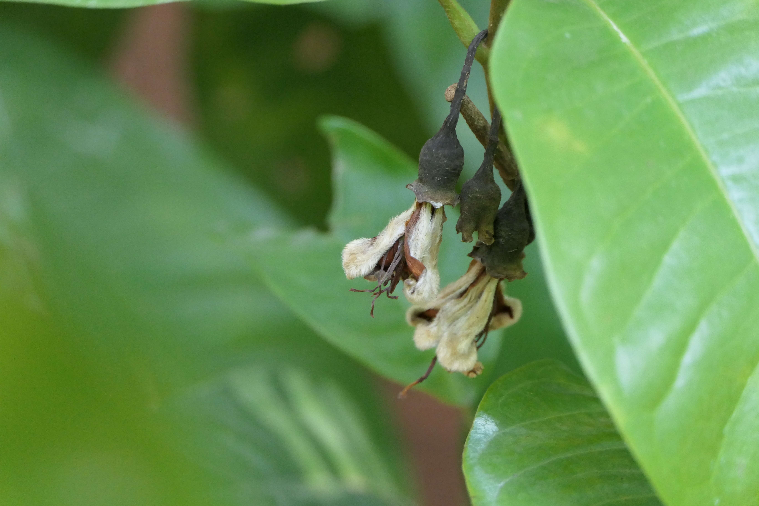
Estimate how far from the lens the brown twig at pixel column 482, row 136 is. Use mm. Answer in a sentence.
The distance between the lens and the brown twig at pixel column 482, row 136 is 214 millimetres.
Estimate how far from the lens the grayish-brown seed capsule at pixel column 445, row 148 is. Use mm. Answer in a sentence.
The distance between the lens and the grayish-brown seed capsule at pixel column 445, row 148 is 206 millimetres.
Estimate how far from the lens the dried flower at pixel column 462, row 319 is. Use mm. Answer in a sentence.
The distance between the lens and the dried flower at pixel column 462, row 319 is 218 millimetres.
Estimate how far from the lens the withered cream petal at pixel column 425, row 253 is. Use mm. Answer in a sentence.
The distance between the lens and the withered cream petal at pixel column 425, row 253 is 208 millimetres.
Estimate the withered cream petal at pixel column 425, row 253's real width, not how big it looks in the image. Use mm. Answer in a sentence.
Width-wise, the withered cream petal at pixel column 425, row 253 comes in at 6 millimetres.
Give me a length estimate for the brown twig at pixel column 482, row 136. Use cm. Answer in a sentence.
The overall length of the brown twig at pixel column 482, row 136 works out to 2.5 centimetres.
